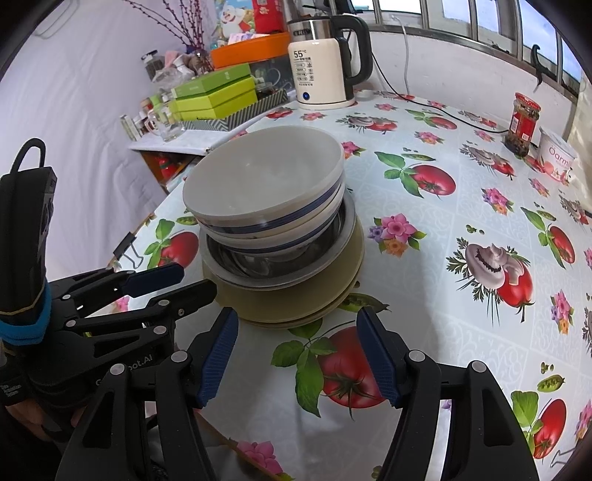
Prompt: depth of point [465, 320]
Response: around 15.2 centimeters

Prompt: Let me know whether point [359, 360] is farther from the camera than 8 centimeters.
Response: yes

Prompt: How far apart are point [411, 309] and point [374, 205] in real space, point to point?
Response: around 12.7 centimeters

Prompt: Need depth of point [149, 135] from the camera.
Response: around 72.3 centimeters

